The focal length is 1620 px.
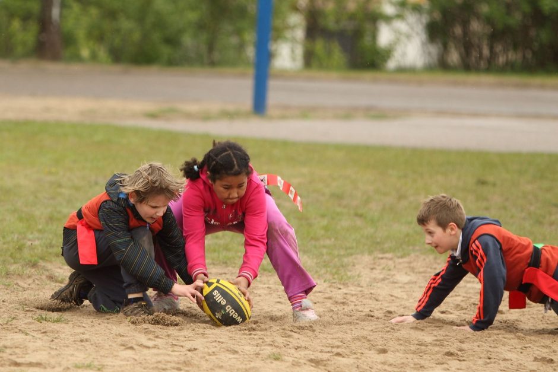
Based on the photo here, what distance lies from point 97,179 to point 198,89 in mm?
22655

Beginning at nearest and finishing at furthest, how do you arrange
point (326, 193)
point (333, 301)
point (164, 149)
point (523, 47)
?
point (333, 301), point (326, 193), point (164, 149), point (523, 47)

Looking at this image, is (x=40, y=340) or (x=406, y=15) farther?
(x=406, y=15)

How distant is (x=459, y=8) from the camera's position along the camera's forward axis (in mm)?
52000

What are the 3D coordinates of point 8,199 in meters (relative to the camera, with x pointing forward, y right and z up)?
(16.19, -2.72, -0.14)

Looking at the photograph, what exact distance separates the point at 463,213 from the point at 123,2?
154 feet

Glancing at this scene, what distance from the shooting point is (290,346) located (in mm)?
8664

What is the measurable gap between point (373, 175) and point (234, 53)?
39.3 meters

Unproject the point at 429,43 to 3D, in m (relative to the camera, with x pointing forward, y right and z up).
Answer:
(53.81, 5.01, 4.75)

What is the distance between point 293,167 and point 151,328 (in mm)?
11396

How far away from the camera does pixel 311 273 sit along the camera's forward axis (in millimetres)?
12828

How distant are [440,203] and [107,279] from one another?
2.18m

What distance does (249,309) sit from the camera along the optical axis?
32.7ft

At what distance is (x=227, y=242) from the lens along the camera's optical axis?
47.4 feet

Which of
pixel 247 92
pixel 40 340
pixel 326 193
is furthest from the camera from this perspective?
pixel 247 92

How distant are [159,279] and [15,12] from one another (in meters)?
52.2

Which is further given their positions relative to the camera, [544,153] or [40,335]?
[544,153]

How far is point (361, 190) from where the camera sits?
1845 cm

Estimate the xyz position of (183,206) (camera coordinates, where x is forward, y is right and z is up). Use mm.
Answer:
(10227, -607, -128)

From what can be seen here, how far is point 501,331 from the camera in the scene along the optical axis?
9.80m

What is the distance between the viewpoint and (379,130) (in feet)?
90.2

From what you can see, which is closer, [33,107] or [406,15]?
[33,107]

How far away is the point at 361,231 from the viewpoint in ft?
50.4
